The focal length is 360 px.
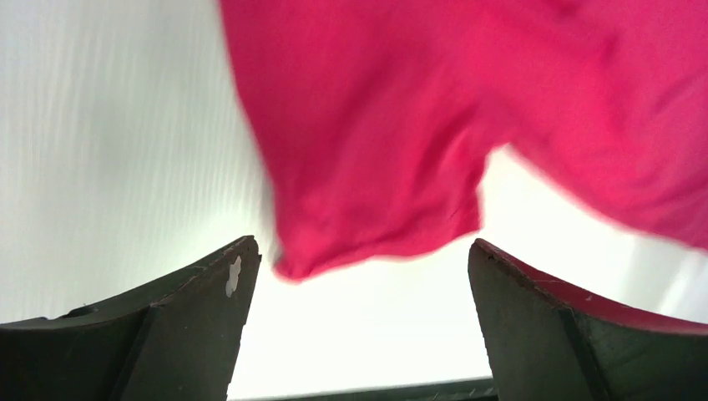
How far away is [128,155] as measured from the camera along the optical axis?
6.71 inches

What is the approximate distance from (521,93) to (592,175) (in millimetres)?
108

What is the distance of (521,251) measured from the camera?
0.947ft

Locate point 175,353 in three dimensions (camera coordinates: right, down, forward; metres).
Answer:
(-0.044, 0.036, 0.085)

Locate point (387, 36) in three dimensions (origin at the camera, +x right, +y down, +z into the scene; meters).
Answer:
(0.015, -0.087, 0.190)

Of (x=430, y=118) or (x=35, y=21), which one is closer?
(x=35, y=21)

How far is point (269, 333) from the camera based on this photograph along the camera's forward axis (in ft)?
0.766

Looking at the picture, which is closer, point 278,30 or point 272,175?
point 278,30

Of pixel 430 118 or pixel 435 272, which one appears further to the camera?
pixel 435 272

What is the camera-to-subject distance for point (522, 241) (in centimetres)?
28.5

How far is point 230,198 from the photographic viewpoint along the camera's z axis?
0.195m

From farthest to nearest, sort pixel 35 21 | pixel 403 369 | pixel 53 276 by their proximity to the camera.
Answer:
pixel 403 369 → pixel 53 276 → pixel 35 21

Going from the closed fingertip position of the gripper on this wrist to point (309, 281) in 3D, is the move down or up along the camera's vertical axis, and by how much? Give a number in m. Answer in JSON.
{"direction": "down", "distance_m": 0.032}

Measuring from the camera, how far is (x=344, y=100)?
19.6 centimetres

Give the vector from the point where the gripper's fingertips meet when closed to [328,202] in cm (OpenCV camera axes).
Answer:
(-1.8, -1.8, 6.2)

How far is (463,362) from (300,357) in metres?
0.150

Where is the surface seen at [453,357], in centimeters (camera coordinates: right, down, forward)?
(8.0, 13.4, 30.6)

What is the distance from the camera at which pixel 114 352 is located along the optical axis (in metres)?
0.065

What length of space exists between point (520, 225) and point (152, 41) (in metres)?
0.263

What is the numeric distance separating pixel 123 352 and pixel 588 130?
301 millimetres

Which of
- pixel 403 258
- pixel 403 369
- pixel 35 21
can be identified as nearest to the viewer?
pixel 35 21

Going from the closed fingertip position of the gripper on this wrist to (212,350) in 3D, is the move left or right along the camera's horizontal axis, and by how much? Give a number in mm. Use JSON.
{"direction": "left", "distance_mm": 43}

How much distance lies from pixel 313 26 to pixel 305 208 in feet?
0.315

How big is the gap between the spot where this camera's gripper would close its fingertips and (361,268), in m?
0.094

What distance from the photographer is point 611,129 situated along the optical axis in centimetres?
27.2

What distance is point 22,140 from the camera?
155 mm

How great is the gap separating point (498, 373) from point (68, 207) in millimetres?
198
